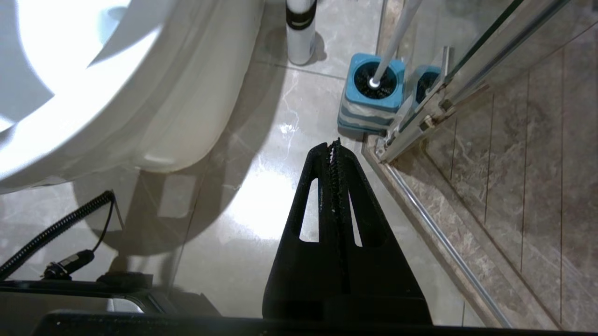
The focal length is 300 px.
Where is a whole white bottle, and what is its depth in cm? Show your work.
Position in the image: (295, 50)
Edges: (286, 32), (315, 32)
Size in pixels = 315 - 286 = 29 px
Real size ~ 5.8 cm
Depth = focal length * real size / size in pixels = 300 * 5.8 / 29 = 60.0 cm
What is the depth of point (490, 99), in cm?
68.1
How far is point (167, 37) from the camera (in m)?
0.315
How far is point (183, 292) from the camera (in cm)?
59.3
